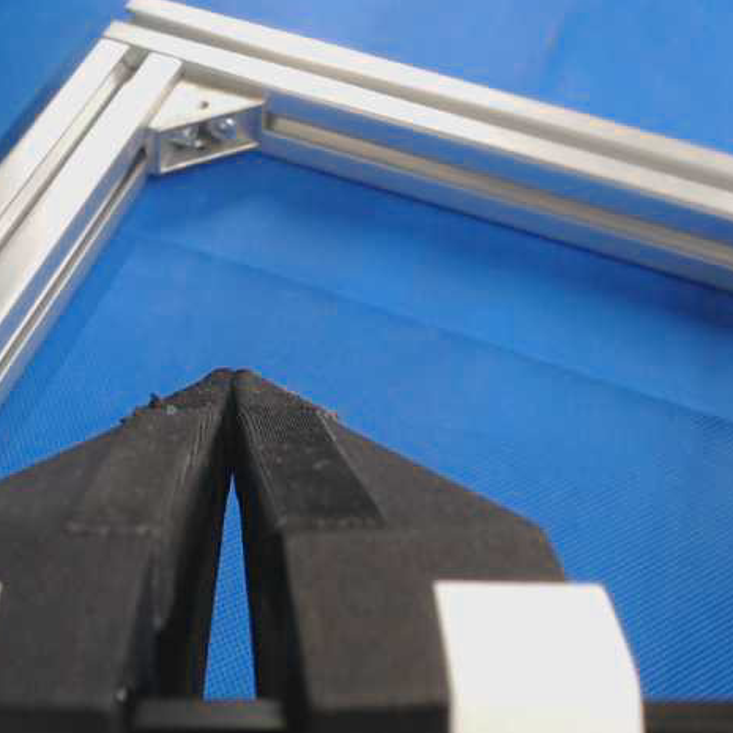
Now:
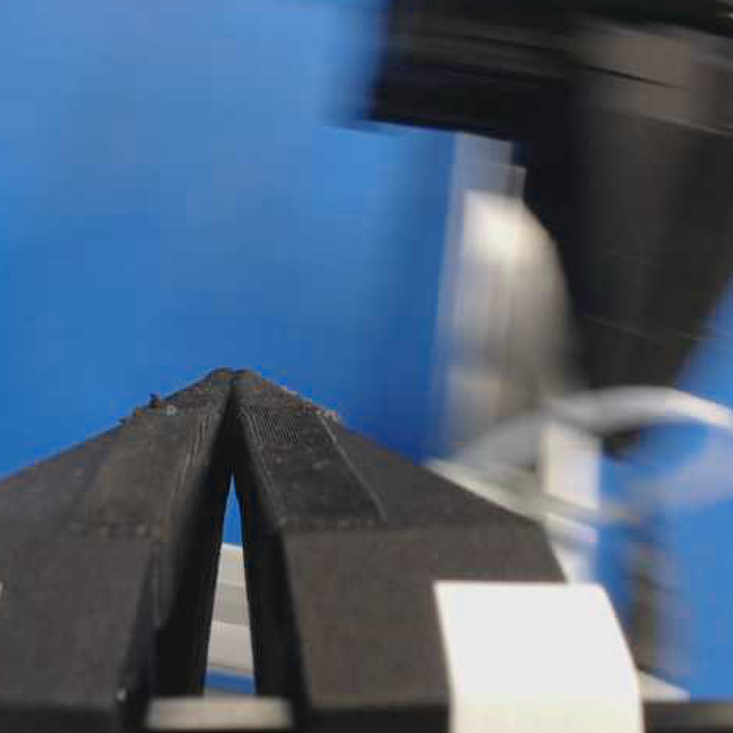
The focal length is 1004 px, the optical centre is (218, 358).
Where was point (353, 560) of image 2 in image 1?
on the gripper
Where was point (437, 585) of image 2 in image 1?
on the gripper
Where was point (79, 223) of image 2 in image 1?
out of view
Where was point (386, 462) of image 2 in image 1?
on the gripper
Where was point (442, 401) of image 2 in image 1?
out of view
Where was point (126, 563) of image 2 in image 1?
on the gripper
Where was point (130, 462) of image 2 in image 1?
on the gripper
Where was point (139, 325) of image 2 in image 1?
out of view
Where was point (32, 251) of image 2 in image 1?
out of view
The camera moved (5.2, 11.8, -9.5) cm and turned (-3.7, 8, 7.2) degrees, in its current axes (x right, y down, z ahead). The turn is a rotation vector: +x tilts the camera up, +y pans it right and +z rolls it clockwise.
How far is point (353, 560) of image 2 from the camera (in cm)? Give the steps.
Same point in image 1: it moves with the camera, so can't triangulate
Depth ~ 7.2 cm
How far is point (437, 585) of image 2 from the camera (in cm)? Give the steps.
Same point in image 1: it moves with the camera, so can't triangulate
Depth ~ 6.9 cm
